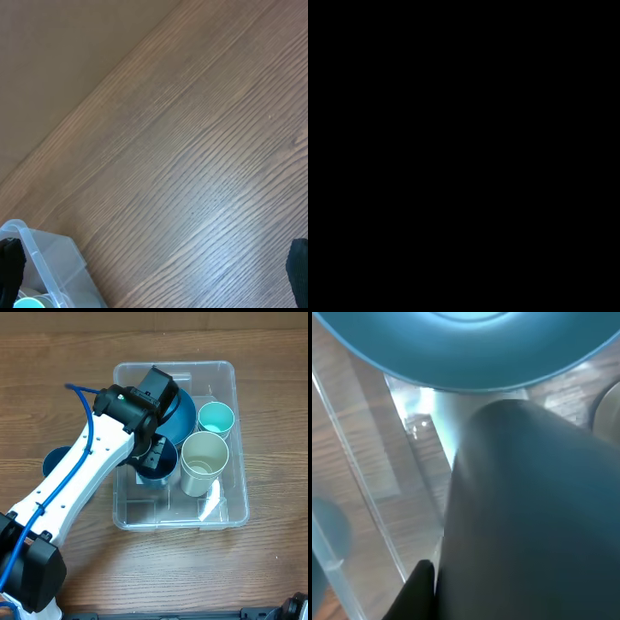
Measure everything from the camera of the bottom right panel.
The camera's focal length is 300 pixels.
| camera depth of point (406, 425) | 22.6 cm |
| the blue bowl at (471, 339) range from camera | 17.5 cm |
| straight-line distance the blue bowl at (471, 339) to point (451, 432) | 7.2 cm |
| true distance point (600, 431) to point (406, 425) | 14.4 cm |
